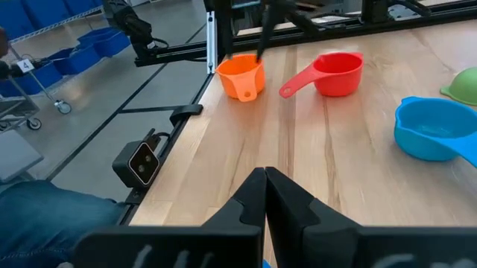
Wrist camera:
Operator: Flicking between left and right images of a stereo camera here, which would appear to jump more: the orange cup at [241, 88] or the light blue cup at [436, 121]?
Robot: the light blue cup
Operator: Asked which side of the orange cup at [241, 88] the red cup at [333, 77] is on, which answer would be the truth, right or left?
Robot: right
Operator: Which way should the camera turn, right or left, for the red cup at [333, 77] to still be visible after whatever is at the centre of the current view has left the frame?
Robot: right
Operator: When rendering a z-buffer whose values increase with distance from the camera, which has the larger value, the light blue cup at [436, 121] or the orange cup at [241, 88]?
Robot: the orange cup
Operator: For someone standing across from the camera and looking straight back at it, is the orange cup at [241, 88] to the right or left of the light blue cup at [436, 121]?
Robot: right
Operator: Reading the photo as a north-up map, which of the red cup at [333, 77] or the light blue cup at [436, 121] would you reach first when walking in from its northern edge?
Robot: the red cup
